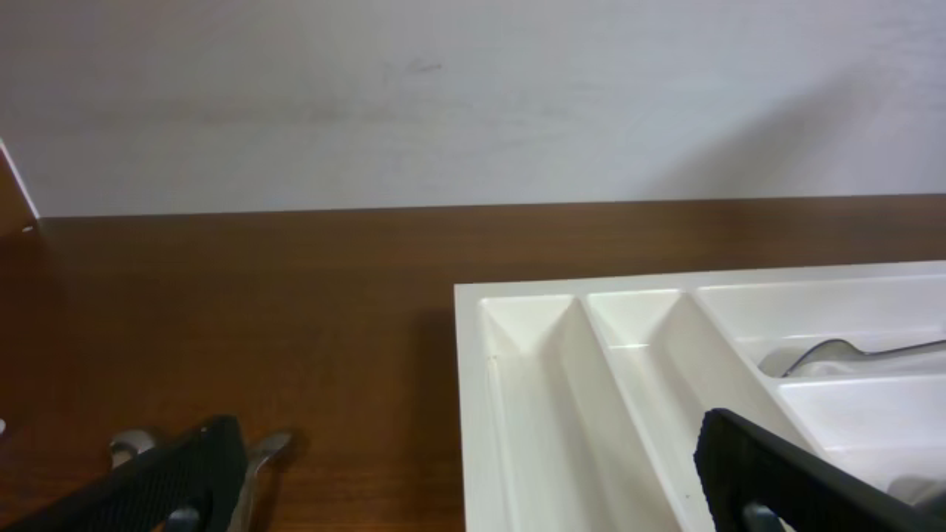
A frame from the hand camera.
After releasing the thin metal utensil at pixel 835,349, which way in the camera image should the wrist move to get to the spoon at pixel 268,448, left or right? Left.
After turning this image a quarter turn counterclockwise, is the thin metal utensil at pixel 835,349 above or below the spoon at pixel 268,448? Above.
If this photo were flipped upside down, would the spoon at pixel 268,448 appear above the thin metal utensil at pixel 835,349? Yes.
